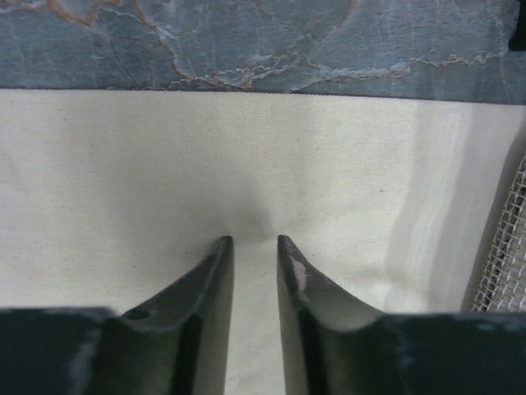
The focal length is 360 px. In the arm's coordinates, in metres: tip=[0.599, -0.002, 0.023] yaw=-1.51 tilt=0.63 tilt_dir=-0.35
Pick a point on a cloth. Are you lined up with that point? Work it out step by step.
Cloth: pixel (76, 189)
Spot straight below the gripper: (250, 238)
Offset right in the image ≈ -0.064 m
Offset up in the image ≈ 0.029 m
Image right, in the arm's axes = (cos(yaw), sin(yaw)) = (cos(-1.51), sin(-1.51)) = (0.061, -0.998)
Image up, in the arm's axes = (-sin(yaw), cos(yaw)) = (0.998, 0.061)
Move = offset right × image right + offset up × image up = -0.064 × (0.061, -0.998) + 0.029 × (0.998, 0.061) = (0.025, 0.066) m
New position = tip + move = (0.599, -0.002) + (0.025, 0.066) = (0.624, 0.064) m
Distance to move = √(0.025² + 0.066²) = 0.071 m
Lined up (within 0.02 m)? 0.071 ≥ 0.02, so no
